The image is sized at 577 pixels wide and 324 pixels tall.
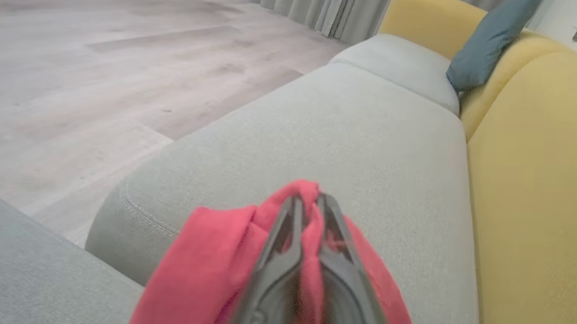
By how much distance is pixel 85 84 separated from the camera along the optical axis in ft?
4.539

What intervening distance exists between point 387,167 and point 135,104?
1.018m

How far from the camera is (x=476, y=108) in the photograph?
1.362 metres

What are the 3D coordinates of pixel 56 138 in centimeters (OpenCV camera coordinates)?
(-66.4, -6.8, 107.9)

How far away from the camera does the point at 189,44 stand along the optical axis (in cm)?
209.1

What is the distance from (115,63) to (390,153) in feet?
4.297

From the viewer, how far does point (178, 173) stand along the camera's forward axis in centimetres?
54.8

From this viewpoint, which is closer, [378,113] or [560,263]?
[560,263]

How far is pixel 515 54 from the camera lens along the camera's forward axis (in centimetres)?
128.8

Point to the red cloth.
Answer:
[198, 296]

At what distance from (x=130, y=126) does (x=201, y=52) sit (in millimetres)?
928

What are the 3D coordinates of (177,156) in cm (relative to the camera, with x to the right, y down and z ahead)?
(-17.4, -0.9, 58.7)

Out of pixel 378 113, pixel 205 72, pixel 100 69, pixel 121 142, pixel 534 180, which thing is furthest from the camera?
pixel 205 72

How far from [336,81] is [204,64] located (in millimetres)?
1007

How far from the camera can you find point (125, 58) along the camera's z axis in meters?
1.670

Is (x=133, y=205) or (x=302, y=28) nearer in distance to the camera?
(x=133, y=205)

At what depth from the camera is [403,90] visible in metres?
1.273

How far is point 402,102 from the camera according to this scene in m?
1.151
